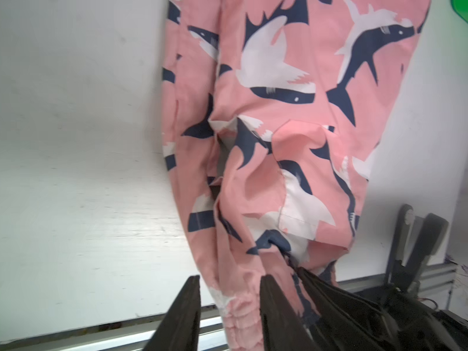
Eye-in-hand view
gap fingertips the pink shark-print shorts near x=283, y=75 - 19.9 centimetres
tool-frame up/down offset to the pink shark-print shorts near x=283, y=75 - up 8.1 centimetres
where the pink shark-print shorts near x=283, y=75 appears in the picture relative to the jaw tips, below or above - above
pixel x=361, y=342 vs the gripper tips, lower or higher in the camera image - lower
